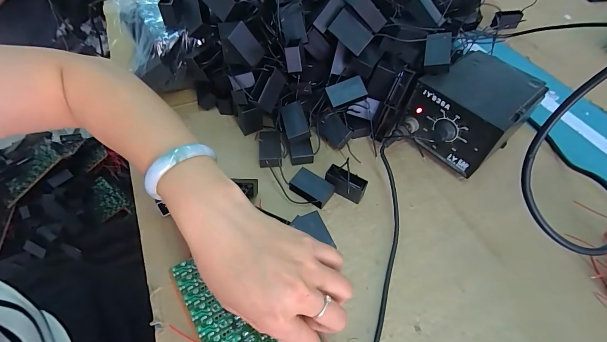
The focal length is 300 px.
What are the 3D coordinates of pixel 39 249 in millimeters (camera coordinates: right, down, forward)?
(-609, 180, 696)

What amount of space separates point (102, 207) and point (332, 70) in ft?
2.305

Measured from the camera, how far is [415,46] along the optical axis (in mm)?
375

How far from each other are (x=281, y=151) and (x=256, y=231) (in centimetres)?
19.2

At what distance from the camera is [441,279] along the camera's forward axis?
312 mm

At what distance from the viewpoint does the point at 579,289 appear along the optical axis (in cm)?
30.1

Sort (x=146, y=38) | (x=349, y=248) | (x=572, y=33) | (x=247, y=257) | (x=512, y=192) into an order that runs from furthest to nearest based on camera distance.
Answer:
(x=572, y=33) > (x=146, y=38) > (x=512, y=192) > (x=349, y=248) > (x=247, y=257)

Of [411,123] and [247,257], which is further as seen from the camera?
[411,123]

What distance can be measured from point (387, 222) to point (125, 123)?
28.0cm

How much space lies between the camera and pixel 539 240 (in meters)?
0.327

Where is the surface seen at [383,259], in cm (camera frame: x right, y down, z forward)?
(8.6, 9.5, 32.4)

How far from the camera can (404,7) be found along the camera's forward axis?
0.395 m

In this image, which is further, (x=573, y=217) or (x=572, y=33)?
(x=572, y=33)

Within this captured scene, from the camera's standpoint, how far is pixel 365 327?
283 mm

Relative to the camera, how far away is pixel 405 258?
32.3cm

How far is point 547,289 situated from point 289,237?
0.900 feet

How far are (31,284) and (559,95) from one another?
0.812 metres

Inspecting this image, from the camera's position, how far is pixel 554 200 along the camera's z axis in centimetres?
40.7

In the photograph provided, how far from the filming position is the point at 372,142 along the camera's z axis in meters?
0.417

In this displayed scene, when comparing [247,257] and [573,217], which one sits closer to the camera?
[247,257]

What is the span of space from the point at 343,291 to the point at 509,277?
0.198 meters

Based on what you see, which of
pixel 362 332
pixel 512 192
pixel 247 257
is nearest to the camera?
pixel 247 257

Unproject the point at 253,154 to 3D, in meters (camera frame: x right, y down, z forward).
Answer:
(-0.067, -0.023, 0.406)
